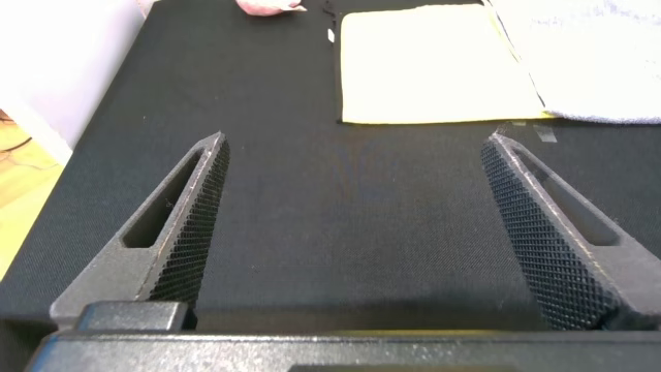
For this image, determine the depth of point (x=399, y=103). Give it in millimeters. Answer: Depth: 448 mm.
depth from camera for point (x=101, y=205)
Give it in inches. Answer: 14.1 in.
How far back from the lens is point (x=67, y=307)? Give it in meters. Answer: The depth is 0.071 m.
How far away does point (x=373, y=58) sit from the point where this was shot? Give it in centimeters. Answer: It's roughly 50.6 cm from the lens.
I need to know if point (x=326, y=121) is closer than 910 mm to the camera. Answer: Yes
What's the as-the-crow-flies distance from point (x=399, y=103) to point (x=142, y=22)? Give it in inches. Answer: Looks like 19.7 in.
